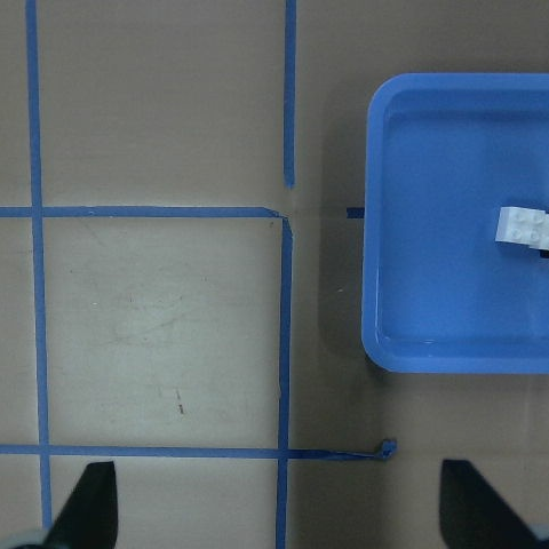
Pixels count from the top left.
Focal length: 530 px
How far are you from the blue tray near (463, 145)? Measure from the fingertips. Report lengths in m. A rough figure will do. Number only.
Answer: 0.43
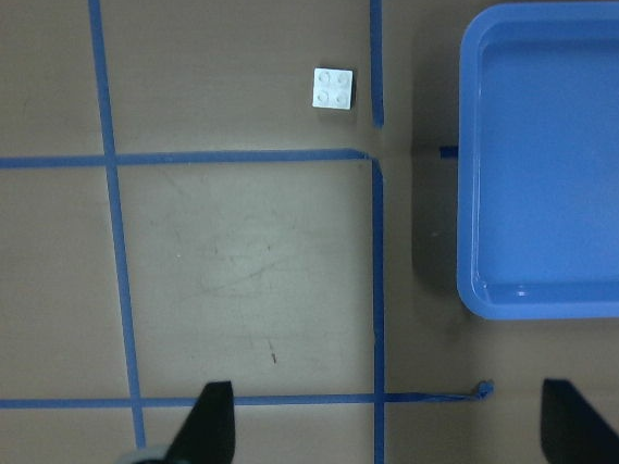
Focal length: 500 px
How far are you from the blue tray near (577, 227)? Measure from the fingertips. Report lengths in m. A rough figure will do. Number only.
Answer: 0.37
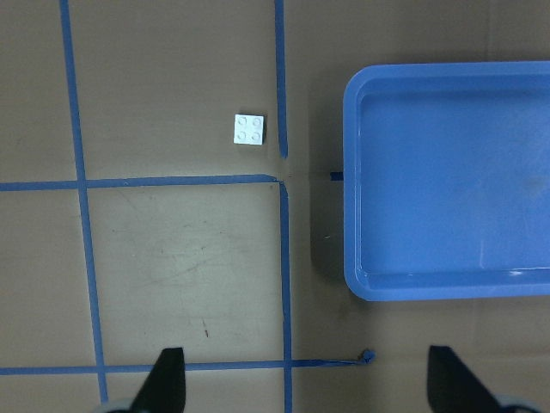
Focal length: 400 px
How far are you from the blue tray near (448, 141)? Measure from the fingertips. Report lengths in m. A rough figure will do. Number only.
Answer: 0.39
